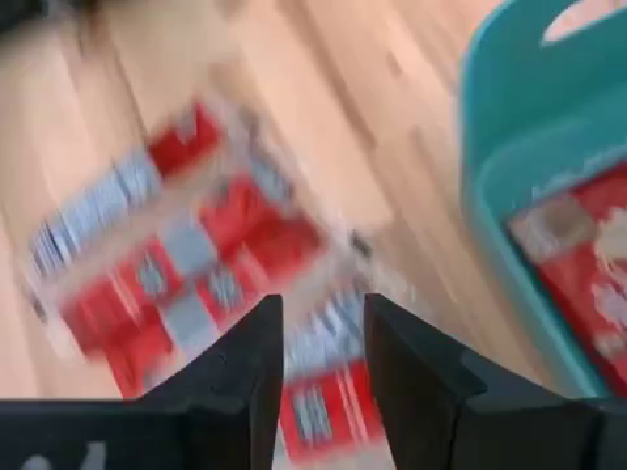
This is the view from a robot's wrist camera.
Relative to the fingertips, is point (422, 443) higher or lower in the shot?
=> lower
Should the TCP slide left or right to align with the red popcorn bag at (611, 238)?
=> right
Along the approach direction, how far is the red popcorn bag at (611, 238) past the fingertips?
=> roughly 10.6 cm
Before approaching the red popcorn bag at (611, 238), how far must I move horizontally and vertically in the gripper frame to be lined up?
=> 15.6 cm right, then 2.1 cm down
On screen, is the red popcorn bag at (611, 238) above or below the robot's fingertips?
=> above
